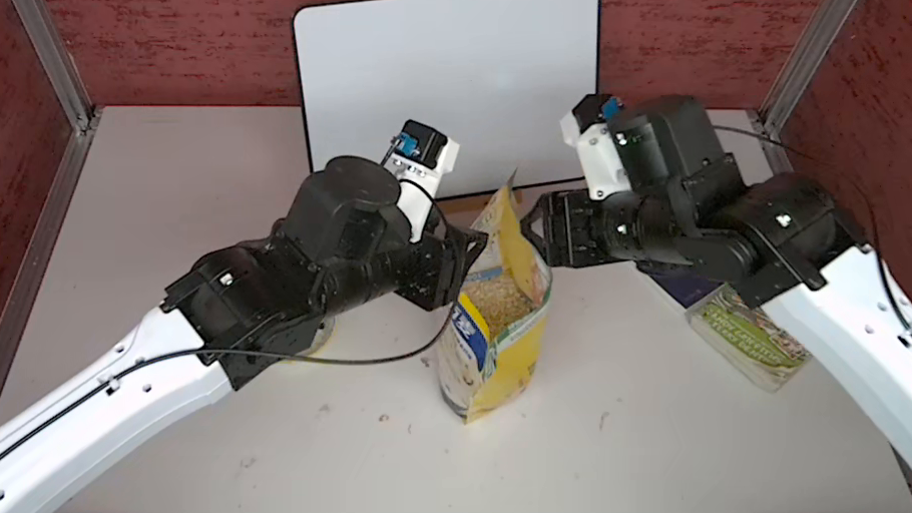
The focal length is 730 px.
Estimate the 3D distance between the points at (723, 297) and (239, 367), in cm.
75.2
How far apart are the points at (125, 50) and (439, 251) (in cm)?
80.9
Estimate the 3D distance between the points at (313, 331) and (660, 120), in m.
0.283
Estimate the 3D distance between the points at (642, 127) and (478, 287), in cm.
44.2
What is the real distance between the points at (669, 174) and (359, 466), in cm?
55.8
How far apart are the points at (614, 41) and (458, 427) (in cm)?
65.0
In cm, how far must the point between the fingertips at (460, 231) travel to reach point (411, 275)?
10.7
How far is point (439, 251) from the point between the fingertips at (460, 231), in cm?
11.0
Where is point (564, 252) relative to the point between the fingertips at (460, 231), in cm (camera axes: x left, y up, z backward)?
-8.1, -1.2, 7.4
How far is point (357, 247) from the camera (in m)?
0.504
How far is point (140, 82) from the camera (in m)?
1.225
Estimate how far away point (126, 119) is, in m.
1.230
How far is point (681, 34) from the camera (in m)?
1.154
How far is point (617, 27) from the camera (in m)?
1.130
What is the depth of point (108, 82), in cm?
122.7
